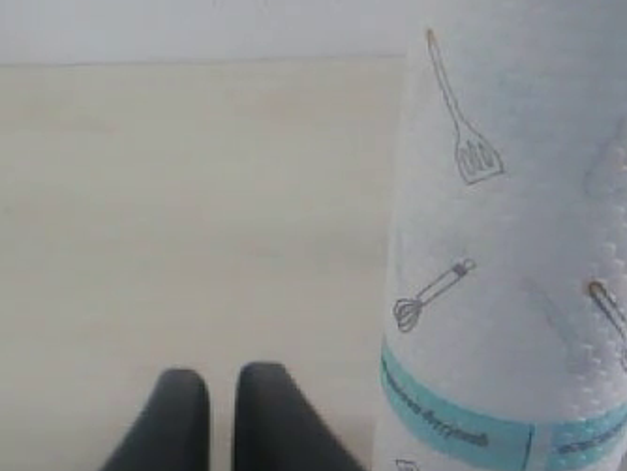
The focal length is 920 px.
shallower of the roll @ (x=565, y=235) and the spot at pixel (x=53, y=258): The roll @ (x=565, y=235).
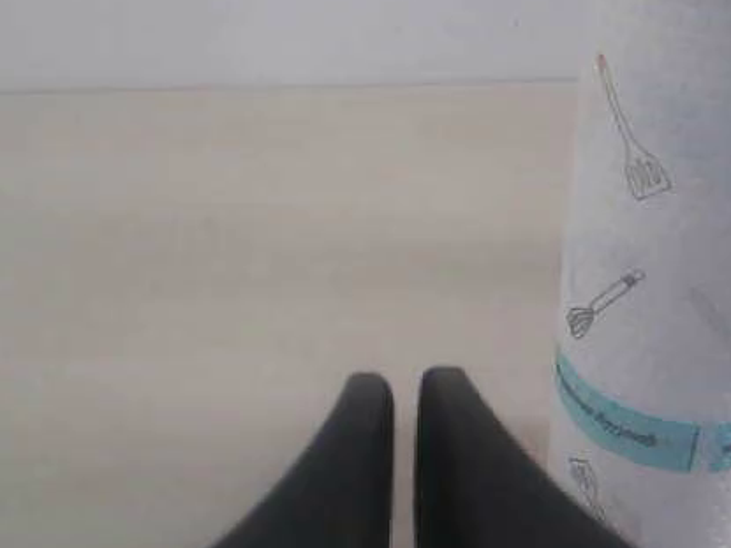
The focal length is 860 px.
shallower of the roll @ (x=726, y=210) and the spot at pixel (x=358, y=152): The roll @ (x=726, y=210).
